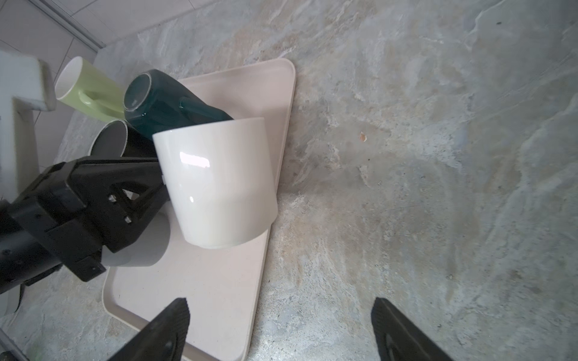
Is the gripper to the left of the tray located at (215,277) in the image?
No
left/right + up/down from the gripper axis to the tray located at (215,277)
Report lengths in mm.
85 millimetres to the left, 124 millimetres down
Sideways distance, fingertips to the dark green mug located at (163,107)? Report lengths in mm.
134 millimetres to the left
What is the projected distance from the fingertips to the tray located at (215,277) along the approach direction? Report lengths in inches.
5 inches
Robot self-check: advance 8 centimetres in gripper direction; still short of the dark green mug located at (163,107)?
Yes
